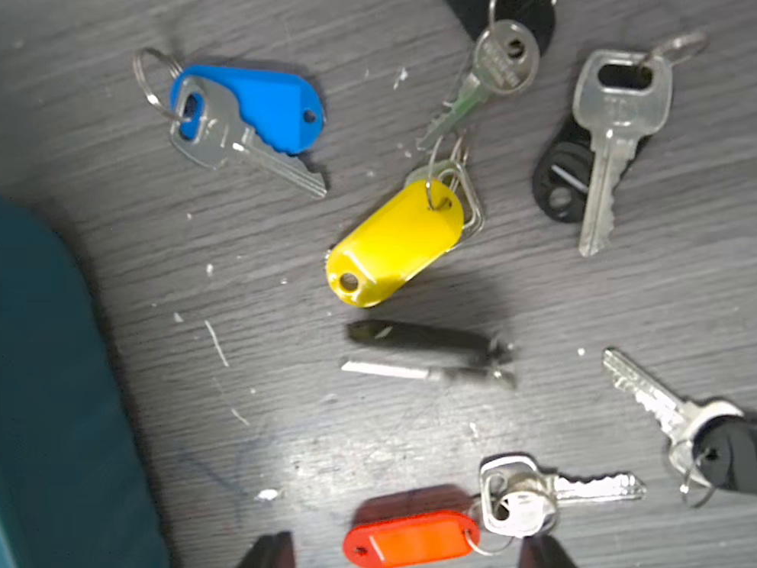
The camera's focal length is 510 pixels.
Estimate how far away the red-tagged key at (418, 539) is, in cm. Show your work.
Physical size: about 5.0 cm
Opposite edges: (344, 553), (480, 528)
Size in pixels = sqrt((480 - 344)^2 + (553 - 528)^2) = 138 px
Depth = focal length * physical size / size in pixels = 510 * 5.0 / 138 = 18.5 cm
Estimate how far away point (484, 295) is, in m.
0.163
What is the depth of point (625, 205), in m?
0.151
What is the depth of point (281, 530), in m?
0.195
